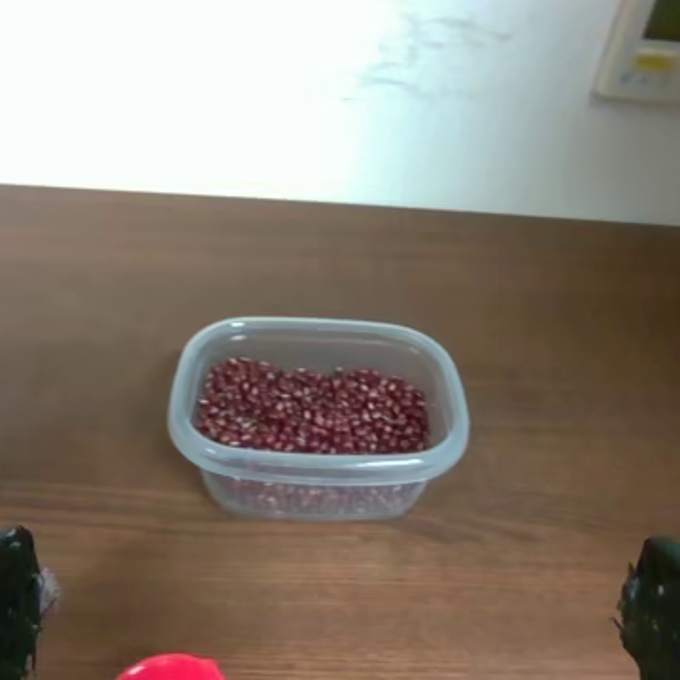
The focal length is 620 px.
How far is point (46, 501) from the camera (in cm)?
35.4
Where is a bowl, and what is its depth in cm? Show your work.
Location: (274, 484)
Opposite edges: (169, 418), (467, 418)
Size in the image = 467 − 169 = 298 px
Physical size ≈ 15.7 cm
Depth = focal length × physical size ÷ size in the image = 620 × 15.7 ÷ 298 = 32.7 cm
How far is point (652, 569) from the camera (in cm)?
8.7
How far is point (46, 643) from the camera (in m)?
0.294
